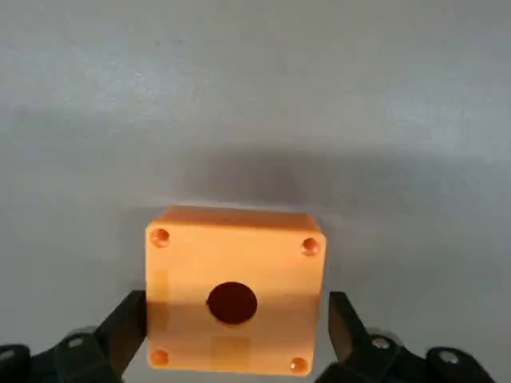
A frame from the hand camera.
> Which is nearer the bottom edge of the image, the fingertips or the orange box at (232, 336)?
The orange box at (232, 336).
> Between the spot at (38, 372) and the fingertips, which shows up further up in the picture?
The fingertips.
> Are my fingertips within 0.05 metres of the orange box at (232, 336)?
Yes.
